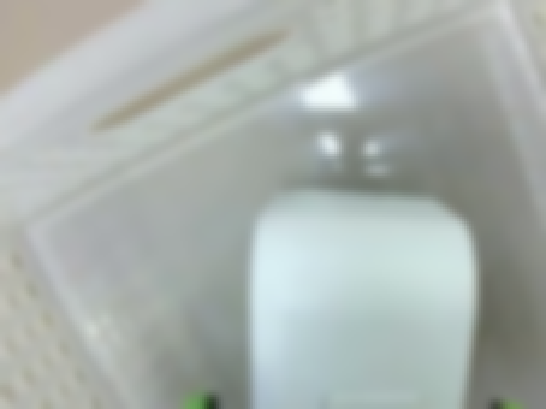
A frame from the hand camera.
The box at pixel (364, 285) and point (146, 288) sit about 0.118 m from each other.
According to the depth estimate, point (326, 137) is 0.173 m from the camera.
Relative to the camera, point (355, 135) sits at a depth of 0.172 m.
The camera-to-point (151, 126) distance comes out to 0.161 m.
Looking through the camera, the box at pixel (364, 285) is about 0.092 m away.
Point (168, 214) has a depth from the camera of 0.184 m.
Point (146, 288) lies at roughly 0.190 m from the camera.
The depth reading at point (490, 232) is 0.170 m.
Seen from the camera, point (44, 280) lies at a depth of 0.189 m.
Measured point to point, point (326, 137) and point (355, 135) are 0.010 m apart.
